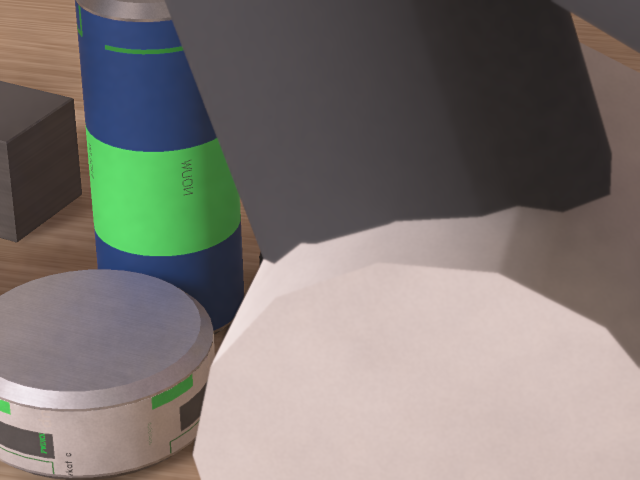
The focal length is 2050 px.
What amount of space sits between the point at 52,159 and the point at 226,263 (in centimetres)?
11.9

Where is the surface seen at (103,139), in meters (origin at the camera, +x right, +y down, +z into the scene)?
(-0.074, -0.035, 0.704)

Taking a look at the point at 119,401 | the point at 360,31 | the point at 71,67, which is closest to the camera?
the point at 360,31

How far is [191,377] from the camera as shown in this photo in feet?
2.200

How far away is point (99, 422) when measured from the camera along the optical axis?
0.656m

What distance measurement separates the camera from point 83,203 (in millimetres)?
836

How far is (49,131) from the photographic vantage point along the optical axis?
0.810 m

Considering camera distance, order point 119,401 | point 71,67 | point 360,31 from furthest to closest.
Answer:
point 71,67 → point 119,401 → point 360,31

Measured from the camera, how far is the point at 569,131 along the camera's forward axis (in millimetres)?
431

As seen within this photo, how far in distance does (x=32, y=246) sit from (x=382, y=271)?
1.374 ft

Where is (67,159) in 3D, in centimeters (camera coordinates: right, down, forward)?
(-10.2, -3.3, 82.6)

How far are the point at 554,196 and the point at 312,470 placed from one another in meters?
0.077

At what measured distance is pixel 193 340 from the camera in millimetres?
679

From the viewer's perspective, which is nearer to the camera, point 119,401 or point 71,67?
point 119,401

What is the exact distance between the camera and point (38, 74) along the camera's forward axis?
94.5 centimetres

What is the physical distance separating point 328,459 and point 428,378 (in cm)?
3.2

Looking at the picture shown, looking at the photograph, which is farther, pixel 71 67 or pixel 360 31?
pixel 71 67

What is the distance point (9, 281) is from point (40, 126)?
0.065 meters

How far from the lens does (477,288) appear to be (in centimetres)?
40.4

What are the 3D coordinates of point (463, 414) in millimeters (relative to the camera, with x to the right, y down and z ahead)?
(29, 36, 419)

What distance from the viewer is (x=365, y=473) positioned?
0.432 metres

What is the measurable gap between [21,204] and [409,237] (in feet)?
1.357

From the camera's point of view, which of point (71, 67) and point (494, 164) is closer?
point (494, 164)
